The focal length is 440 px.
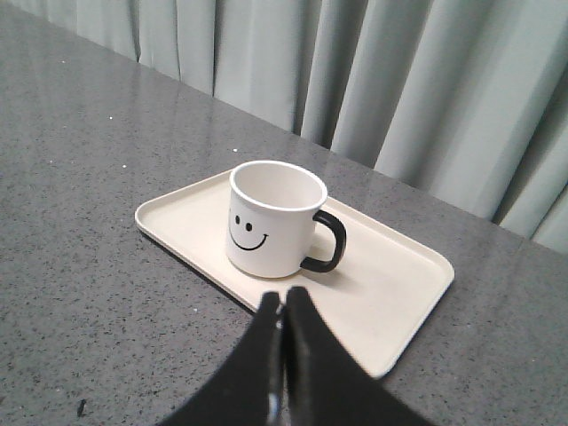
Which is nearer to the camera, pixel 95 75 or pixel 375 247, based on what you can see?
pixel 375 247

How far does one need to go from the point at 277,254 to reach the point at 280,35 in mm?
433

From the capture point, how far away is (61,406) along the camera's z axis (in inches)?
11.50

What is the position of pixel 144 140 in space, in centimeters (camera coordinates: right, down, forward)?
(-19.9, -9.0, 63.7)

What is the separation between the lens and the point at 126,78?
2.743 ft

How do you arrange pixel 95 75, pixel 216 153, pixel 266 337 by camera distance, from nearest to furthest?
pixel 266 337 → pixel 216 153 → pixel 95 75

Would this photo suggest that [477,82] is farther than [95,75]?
No

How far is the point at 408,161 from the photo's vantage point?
67.3cm

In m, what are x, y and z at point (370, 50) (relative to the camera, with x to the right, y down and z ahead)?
(0.131, -0.223, 0.643)

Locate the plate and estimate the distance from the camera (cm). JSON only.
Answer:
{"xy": [390, 311], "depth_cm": 42.2}

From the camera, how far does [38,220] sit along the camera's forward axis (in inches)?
17.62

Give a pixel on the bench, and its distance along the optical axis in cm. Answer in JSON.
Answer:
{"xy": [81, 267], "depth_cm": 40.2}

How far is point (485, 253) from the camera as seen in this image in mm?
546

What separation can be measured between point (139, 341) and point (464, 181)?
0.49 m

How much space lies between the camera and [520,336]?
42.8cm

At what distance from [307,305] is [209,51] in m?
0.78

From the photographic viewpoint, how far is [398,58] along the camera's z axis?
647 millimetres

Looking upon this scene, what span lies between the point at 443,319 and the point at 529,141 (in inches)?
11.43

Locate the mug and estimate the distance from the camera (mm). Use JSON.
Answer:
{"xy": [271, 217], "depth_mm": 380}

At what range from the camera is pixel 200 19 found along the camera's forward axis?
30.68 inches
